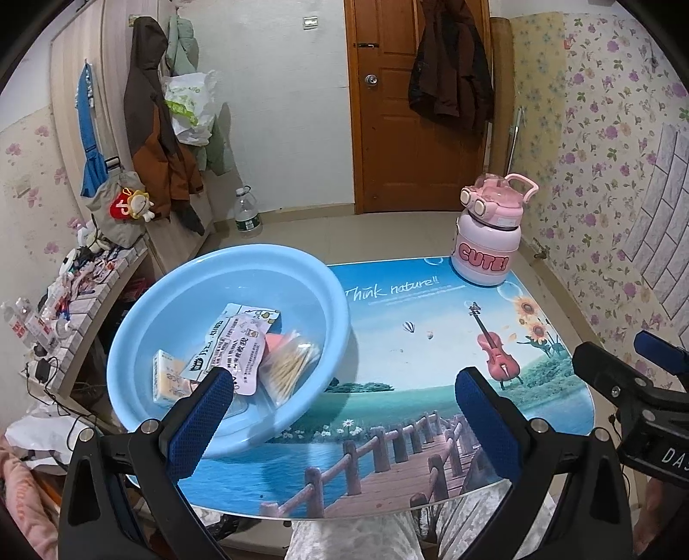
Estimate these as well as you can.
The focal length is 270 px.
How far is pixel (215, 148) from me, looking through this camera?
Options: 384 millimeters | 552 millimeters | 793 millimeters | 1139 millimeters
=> 1139 millimeters
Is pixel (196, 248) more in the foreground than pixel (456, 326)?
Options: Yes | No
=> No
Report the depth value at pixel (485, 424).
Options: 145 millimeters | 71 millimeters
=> 71 millimeters
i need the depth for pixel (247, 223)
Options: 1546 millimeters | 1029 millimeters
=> 1546 millimeters
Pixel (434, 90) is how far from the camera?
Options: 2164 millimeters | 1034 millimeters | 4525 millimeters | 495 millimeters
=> 1034 millimeters
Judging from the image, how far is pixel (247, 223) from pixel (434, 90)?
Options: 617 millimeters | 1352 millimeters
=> 1352 millimeters
